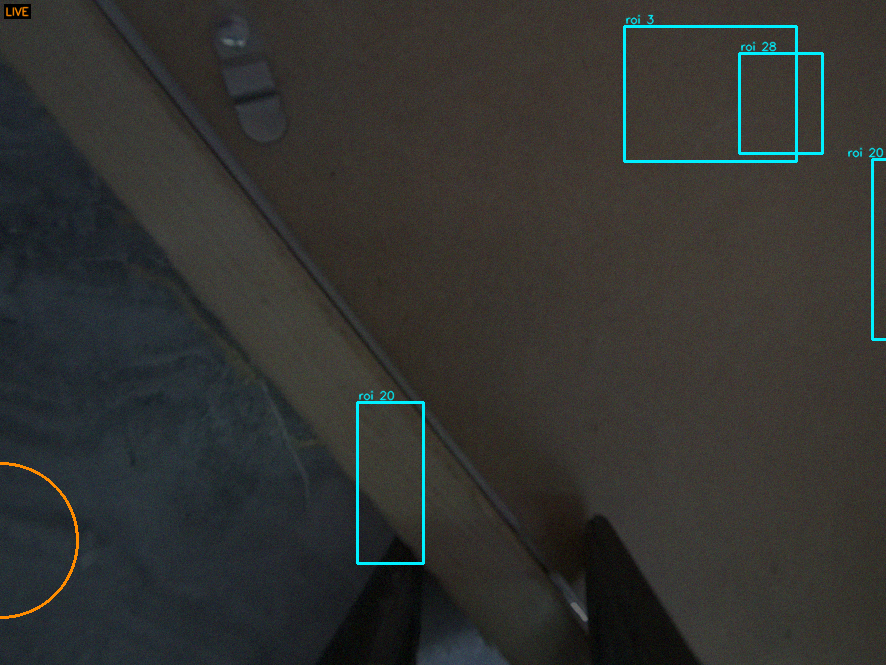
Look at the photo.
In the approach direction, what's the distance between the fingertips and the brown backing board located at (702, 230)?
4 centimetres

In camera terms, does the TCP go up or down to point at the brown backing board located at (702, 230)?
up

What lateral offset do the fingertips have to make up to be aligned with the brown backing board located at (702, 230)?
5 centimetres to the right

